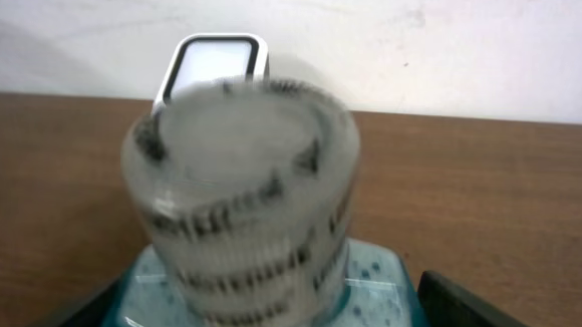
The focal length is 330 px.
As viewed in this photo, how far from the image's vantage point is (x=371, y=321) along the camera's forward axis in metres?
0.063

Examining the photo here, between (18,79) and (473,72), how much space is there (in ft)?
1.820

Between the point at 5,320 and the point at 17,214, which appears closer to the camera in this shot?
the point at 5,320

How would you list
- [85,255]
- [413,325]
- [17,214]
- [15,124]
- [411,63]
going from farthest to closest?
[15,124], [411,63], [17,214], [85,255], [413,325]

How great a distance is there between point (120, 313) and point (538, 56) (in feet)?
1.252

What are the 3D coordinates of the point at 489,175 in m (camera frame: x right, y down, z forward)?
(0.171, 0.010, 0.286)

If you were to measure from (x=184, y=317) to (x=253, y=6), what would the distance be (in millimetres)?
313

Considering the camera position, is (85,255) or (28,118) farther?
(28,118)

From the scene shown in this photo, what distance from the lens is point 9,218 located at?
0.260m

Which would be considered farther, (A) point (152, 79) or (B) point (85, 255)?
(A) point (152, 79)

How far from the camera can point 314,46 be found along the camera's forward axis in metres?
0.334

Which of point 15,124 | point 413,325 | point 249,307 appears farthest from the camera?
point 15,124

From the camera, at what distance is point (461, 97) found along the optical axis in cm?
34.5

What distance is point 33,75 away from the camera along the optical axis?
0.412m

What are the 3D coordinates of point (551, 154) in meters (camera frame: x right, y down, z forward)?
(0.238, -0.008, 0.305)

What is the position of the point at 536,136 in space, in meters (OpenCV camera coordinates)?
(0.239, -0.026, 0.325)

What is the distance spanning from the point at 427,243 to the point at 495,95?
19.7 cm

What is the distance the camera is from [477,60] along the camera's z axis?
31.9 centimetres

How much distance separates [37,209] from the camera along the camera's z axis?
267mm

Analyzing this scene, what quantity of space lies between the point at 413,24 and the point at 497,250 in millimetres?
207

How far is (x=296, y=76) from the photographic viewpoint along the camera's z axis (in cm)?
35.8

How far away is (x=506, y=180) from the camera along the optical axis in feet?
0.923

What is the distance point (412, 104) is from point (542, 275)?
0.200m
